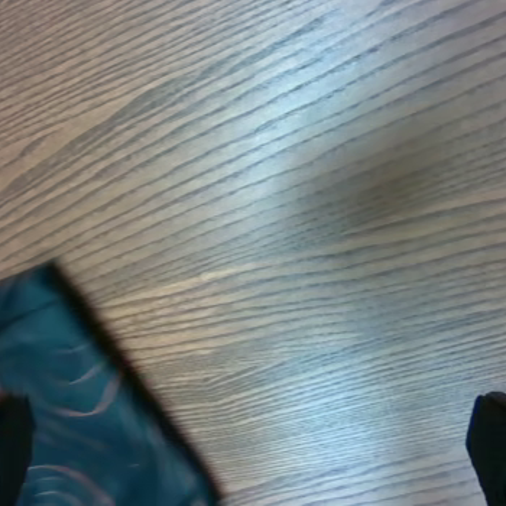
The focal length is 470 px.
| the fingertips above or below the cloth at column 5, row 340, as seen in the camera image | below |
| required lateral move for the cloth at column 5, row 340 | left |
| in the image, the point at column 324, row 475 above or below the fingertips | below |
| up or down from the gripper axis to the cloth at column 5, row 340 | down |
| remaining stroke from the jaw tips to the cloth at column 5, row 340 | 21.3 centimeters |
